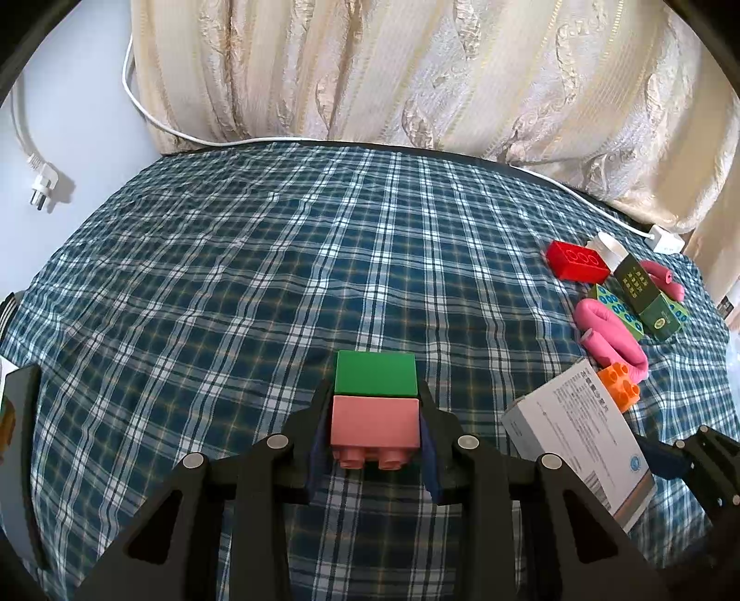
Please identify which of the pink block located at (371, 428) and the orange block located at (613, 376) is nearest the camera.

The pink block.

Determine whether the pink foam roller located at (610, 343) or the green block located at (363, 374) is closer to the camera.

The green block.

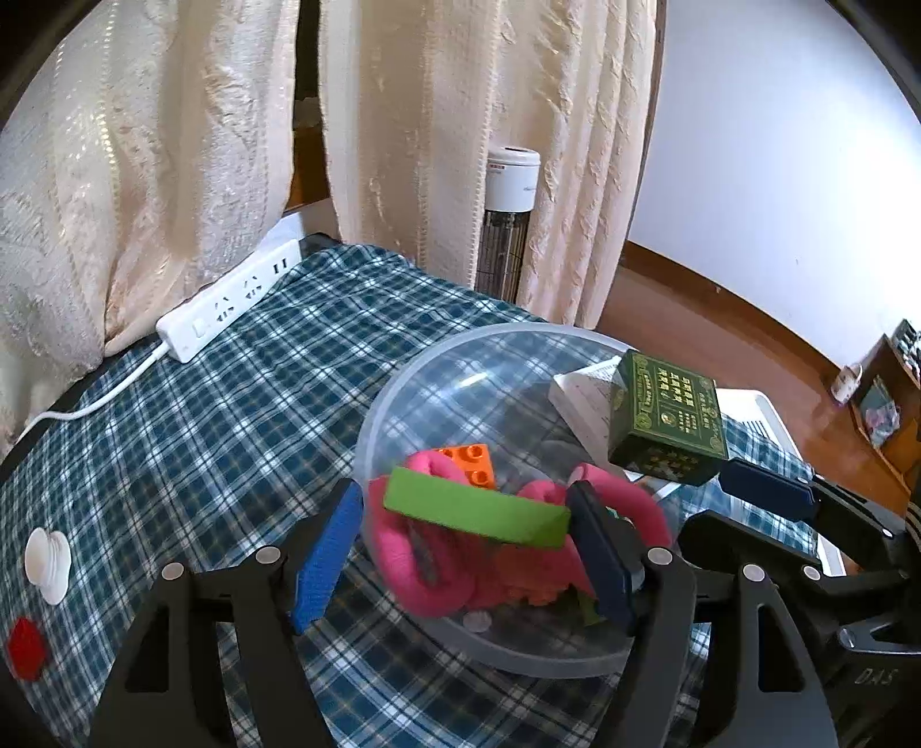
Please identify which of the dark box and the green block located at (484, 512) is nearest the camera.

The green block.

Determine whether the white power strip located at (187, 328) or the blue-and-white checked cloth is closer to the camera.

The blue-and-white checked cloth.

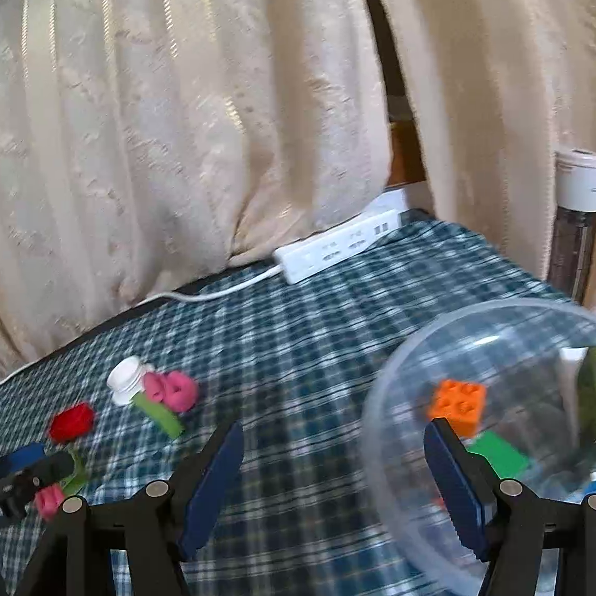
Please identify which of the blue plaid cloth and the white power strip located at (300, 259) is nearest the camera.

The blue plaid cloth.

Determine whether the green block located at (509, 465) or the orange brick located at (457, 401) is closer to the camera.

The green block.

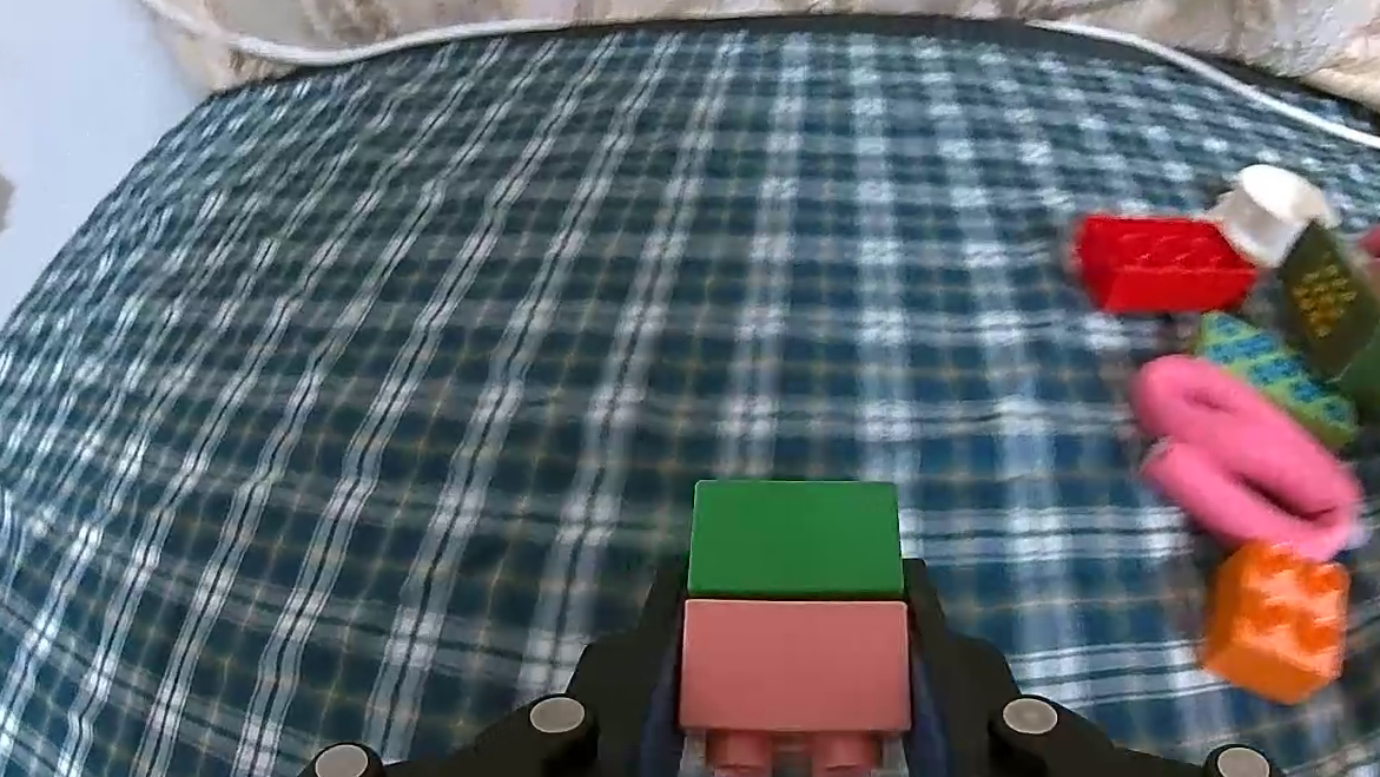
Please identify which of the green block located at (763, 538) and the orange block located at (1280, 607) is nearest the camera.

The green block.

